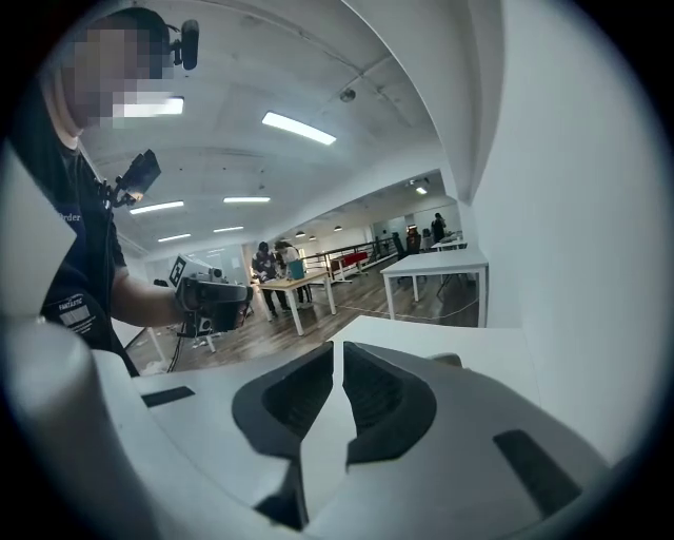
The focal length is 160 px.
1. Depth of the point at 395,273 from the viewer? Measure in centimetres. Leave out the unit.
160.7
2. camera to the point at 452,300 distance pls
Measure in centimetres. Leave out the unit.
209.4
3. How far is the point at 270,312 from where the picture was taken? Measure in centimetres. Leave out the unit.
314.7
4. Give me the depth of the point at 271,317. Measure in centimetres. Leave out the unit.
307.6
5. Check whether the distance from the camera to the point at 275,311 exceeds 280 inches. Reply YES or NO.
NO
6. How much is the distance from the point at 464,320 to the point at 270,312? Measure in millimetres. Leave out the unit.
3353
